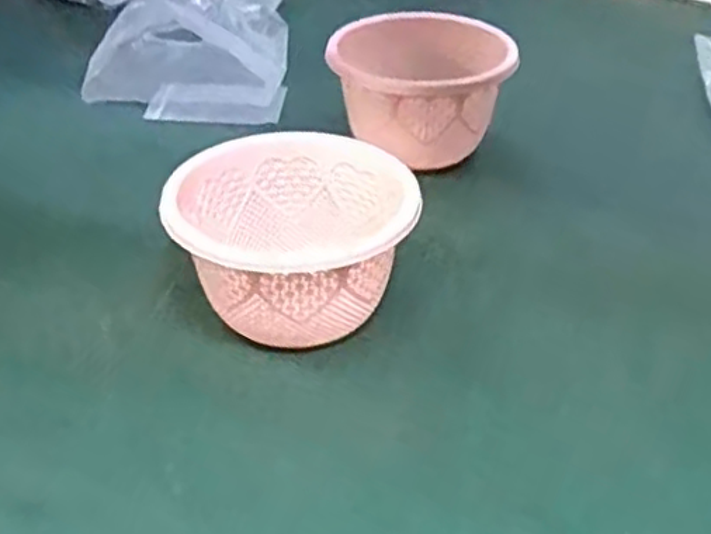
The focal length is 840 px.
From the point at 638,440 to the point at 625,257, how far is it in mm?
190

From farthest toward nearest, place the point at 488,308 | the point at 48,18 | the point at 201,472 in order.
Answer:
the point at 48,18 → the point at 488,308 → the point at 201,472

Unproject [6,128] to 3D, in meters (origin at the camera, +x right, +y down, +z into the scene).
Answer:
(-0.326, -0.126, 0.809)

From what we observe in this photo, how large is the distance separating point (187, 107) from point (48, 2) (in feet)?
0.944

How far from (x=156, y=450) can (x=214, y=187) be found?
0.176m

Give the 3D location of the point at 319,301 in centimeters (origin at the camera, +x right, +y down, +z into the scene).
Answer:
(-2.0, 2.1, 48.0)

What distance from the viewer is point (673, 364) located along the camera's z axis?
50.5cm

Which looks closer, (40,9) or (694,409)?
(694,409)

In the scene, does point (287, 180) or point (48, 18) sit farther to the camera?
point (48, 18)

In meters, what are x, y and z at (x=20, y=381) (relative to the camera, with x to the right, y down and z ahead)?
(-0.206, 0.072, 0.513)

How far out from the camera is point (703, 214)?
655 millimetres

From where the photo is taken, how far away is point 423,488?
430mm

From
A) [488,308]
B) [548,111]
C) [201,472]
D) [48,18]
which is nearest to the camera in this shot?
[201,472]

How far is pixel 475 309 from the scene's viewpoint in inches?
21.86

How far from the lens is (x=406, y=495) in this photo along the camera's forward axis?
0.428 meters

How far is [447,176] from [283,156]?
0.547 ft

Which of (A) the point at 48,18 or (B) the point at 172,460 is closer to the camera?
(B) the point at 172,460

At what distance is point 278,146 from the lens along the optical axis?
1.889 ft

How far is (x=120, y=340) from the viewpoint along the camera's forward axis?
1.765ft

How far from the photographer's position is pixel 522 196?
2.233ft

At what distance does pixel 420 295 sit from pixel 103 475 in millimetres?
236

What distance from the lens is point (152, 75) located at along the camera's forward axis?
83.6 cm

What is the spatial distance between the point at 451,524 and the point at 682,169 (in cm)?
43.3
